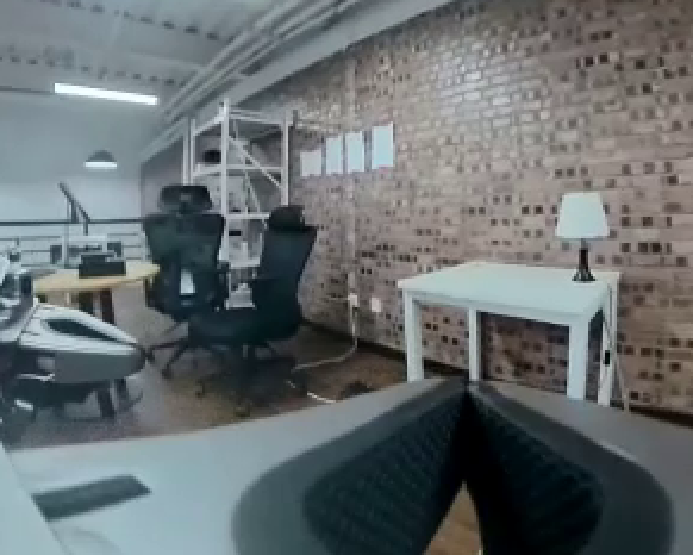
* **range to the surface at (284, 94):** 3.182m
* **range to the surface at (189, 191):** 2.220m
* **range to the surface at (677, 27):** 0.811m
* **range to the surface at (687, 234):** 1.012m
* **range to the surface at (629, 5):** 0.935m
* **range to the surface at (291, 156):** 3.156m
